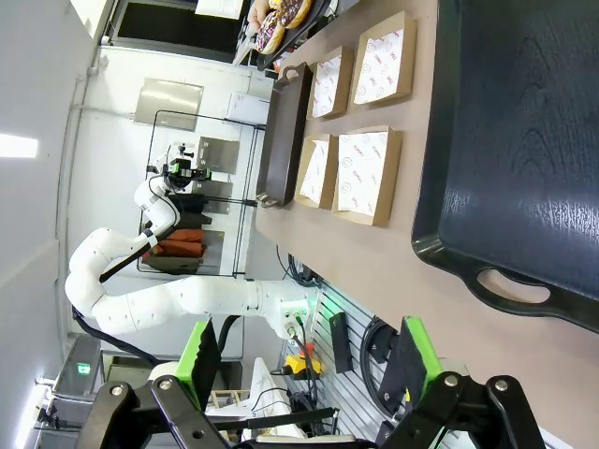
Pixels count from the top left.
Checking: how far is the point at 212,111 from my camera right now? (Unit: metres) Leave out the unit.

4.09

Checking: how far is the point at 144,78 from my camera right now? (Unit: metres) Leave out the unit.

3.75

Checking: how far is the point at 498,132 from my camera right now? (Unit: metres) Leave out the unit.

0.30

Checking: how far is the point at 192,101 from my camera right now? (Unit: metres) Leave out the unit.

3.99

